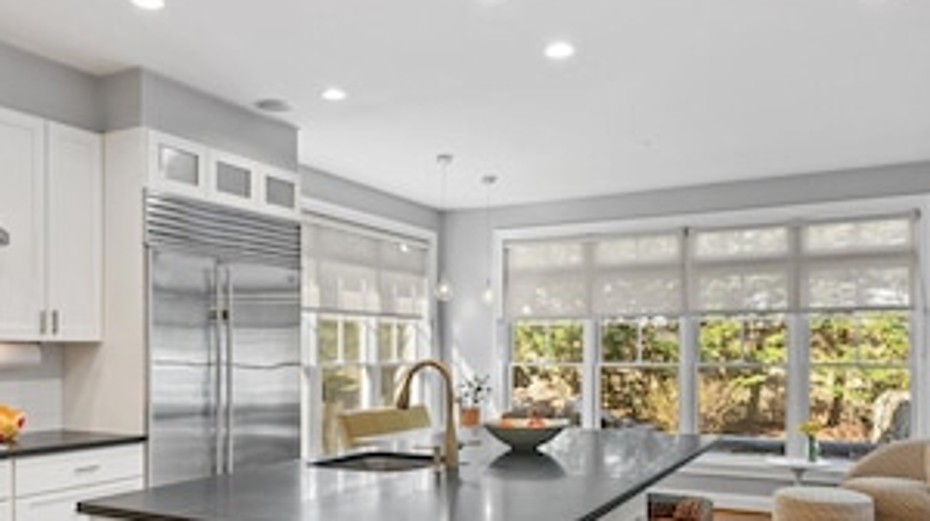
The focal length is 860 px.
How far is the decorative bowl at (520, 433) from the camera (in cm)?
336.7
